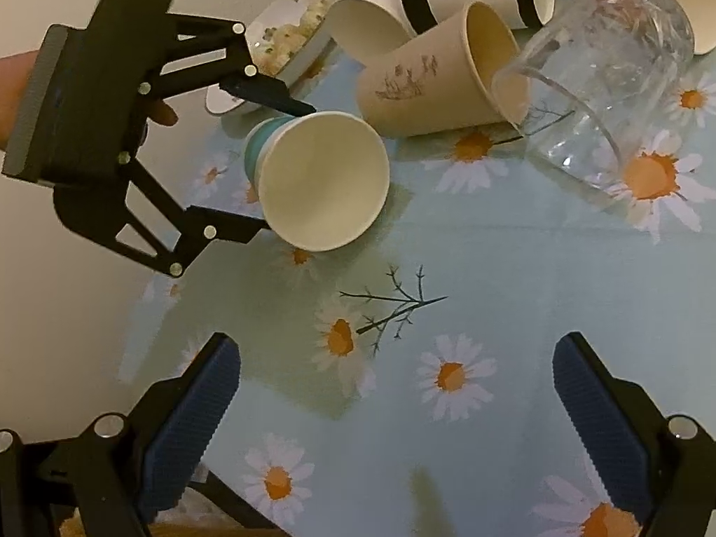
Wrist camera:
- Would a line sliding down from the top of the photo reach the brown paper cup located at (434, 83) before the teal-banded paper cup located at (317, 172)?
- Yes.
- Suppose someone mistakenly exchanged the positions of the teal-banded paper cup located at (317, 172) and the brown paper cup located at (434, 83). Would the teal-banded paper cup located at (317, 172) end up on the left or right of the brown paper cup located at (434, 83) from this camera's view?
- Right.
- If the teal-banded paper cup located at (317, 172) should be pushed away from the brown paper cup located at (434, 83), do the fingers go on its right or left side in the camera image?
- Right.
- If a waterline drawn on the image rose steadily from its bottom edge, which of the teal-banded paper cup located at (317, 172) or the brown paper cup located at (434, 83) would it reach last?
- The brown paper cup.
